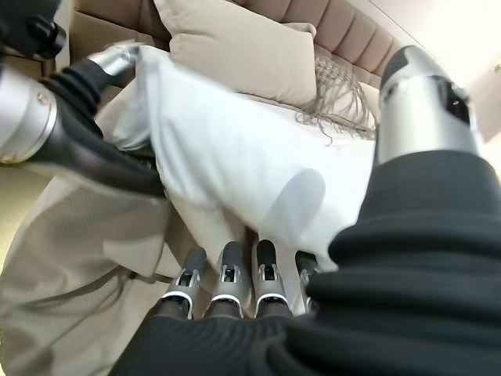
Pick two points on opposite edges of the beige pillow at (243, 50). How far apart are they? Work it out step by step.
Real span ≈ 52.9 cm
Edge pixels: (180, 26), (313, 77)
Span in the image = √((313 − 180)² + (77 − 26)²) = 142 px
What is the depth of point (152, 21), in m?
0.83
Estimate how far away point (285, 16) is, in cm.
103.1
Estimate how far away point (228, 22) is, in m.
0.79
